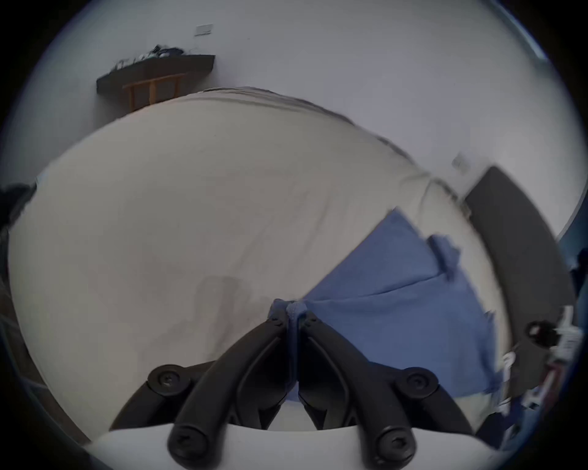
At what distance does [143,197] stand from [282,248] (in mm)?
219

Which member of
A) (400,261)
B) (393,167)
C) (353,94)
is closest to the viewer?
(400,261)

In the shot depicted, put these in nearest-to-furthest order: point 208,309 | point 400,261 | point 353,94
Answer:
point 208,309
point 400,261
point 353,94

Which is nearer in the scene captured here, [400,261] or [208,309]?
[208,309]

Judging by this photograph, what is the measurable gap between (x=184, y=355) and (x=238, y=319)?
6.5cm

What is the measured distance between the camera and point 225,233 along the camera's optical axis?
20.3cm

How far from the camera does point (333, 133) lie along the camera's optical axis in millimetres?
652

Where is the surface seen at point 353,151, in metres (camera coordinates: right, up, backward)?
(0.221, 0.318, -0.581)

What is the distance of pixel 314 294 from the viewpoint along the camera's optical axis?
0.633ft

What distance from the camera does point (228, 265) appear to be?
0.180m

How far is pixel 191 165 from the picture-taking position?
0.258 meters

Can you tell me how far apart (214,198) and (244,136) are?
24.6cm

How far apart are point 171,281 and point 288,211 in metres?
0.184

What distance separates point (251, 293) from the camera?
170mm

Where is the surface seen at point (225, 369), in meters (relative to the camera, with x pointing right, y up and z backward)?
(-0.026, -0.051, -0.051)

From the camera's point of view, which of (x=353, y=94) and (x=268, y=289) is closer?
(x=268, y=289)

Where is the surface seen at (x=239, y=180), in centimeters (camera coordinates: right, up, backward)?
(-9.0, 9.1, -27.1)

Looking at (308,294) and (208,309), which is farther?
(308,294)

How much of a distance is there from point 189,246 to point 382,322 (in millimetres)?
254

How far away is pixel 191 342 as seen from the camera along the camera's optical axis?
12.1 cm

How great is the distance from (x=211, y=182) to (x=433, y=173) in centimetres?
144.9

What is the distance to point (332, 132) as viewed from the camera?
0.652 meters

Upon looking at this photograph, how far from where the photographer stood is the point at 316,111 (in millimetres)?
915
